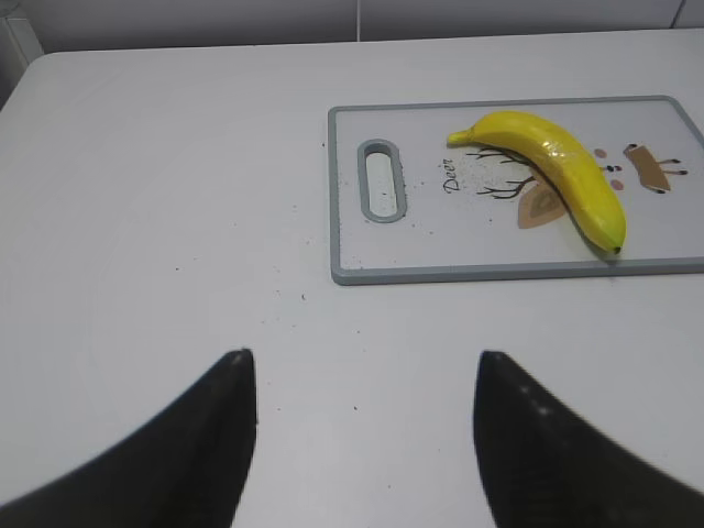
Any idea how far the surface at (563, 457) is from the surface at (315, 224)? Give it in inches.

15.2 inches.

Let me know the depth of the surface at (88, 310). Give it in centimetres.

41.2 centimetres.

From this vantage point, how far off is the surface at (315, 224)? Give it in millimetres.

466 millimetres.

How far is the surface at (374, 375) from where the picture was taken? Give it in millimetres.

374 millimetres.

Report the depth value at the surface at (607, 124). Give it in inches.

21.3 inches.

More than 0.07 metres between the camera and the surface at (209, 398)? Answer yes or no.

Yes.

